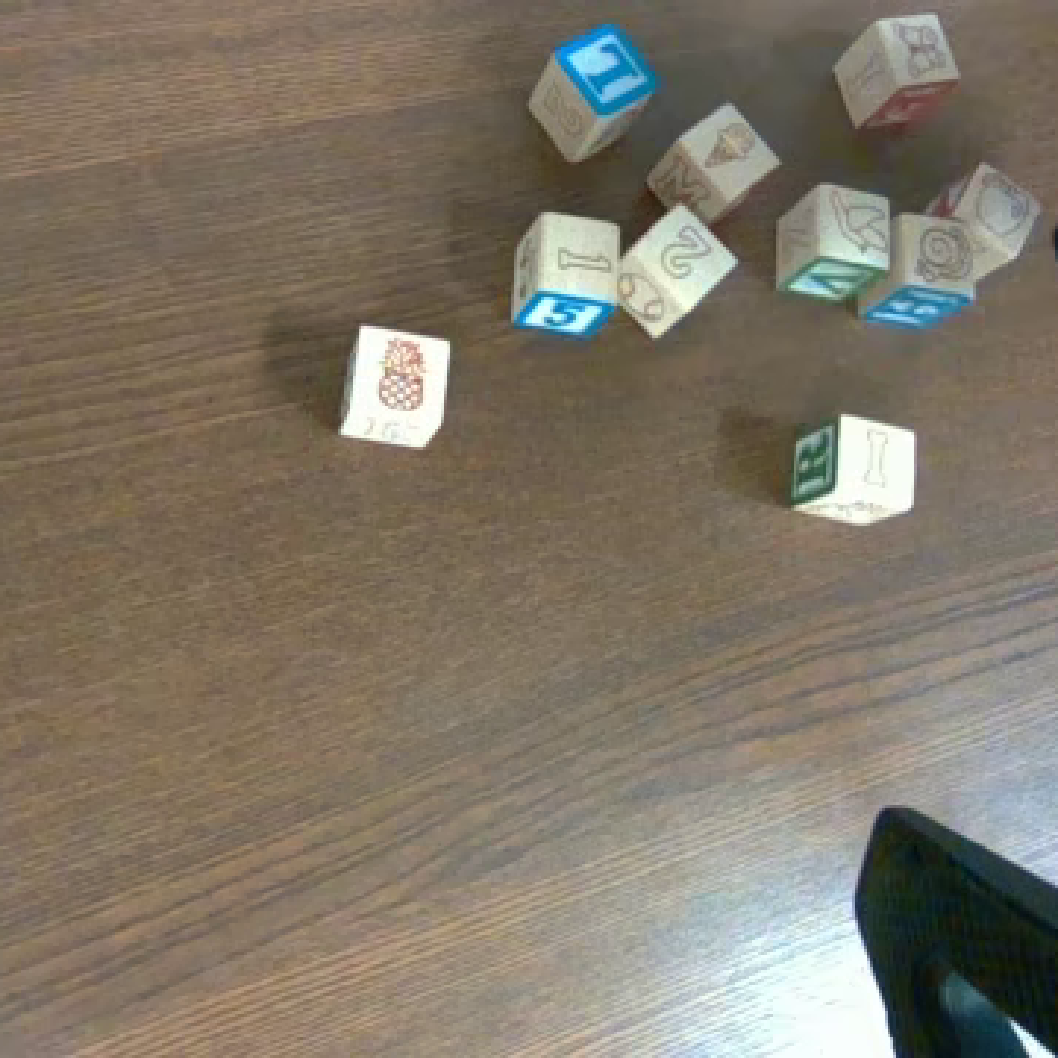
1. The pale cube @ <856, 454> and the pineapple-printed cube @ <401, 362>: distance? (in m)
0.166m
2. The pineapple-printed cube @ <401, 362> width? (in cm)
3.2cm
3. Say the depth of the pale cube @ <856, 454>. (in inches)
13.3in
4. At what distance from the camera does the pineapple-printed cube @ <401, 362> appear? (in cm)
31.2cm
